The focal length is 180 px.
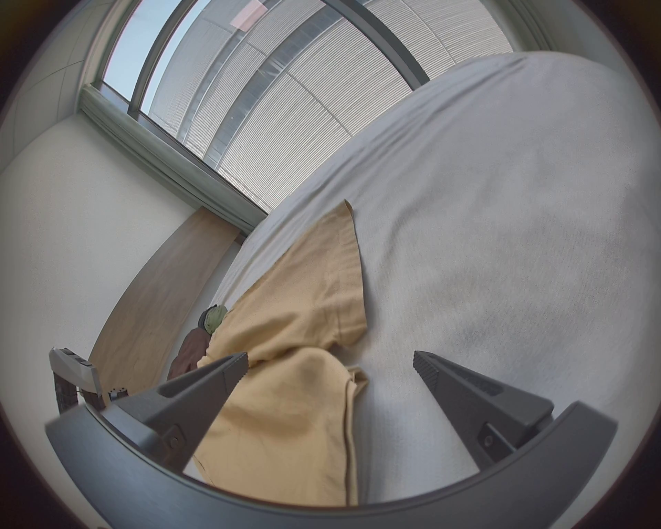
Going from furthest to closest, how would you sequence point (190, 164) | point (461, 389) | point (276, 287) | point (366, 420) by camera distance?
1. point (190, 164)
2. point (276, 287)
3. point (366, 420)
4. point (461, 389)

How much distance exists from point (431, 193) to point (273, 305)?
0.210 metres

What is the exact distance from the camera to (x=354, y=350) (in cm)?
13.0

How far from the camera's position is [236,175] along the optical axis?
1267mm

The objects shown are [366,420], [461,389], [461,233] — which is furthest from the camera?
[461,233]

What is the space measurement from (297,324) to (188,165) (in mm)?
1490

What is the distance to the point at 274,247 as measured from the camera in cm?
48.8

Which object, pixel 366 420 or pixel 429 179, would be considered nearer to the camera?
pixel 366 420

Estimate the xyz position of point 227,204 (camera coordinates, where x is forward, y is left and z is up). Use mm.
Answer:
(1197, 771, 454)

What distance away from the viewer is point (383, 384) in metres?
0.098

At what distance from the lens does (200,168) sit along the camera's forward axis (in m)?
1.016

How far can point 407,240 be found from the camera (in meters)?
0.151

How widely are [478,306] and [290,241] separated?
387 millimetres

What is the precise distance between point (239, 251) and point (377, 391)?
1349 millimetres

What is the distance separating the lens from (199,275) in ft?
3.300

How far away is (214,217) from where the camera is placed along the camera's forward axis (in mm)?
1271

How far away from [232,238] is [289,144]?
834mm

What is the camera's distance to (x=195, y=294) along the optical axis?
36.89 inches

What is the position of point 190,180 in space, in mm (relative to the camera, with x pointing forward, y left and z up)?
(1025, 1021, 618)

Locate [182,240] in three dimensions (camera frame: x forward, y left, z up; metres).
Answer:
(1.012, 1.015, 0.169)

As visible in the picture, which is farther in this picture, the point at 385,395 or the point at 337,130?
the point at 337,130

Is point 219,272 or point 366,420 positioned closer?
point 366,420

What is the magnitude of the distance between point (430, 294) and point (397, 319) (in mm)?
29
